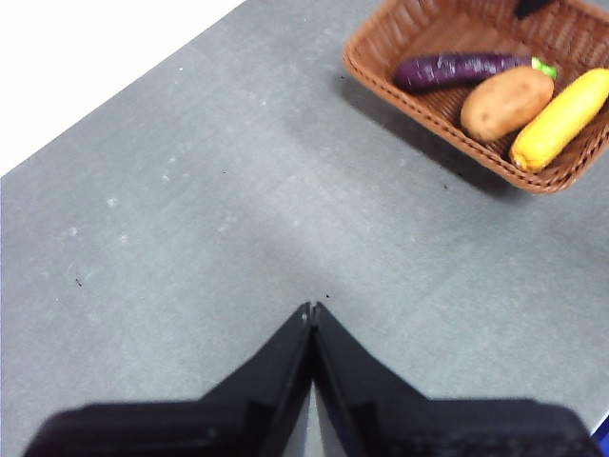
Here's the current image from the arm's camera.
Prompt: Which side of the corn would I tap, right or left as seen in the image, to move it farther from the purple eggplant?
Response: left

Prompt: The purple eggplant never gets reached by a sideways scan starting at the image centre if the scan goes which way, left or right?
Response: left

